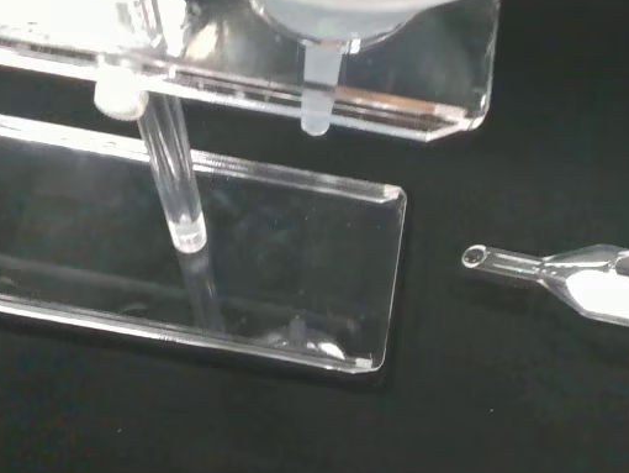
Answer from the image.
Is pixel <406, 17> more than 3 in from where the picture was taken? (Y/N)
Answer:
Y.
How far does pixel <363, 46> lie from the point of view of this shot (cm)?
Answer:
18.4 cm.
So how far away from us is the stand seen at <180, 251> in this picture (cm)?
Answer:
35.7 cm.
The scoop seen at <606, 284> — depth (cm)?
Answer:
35.4 cm.
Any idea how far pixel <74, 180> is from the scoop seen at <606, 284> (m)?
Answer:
0.259 m.
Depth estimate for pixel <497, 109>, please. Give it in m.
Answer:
0.405 m.
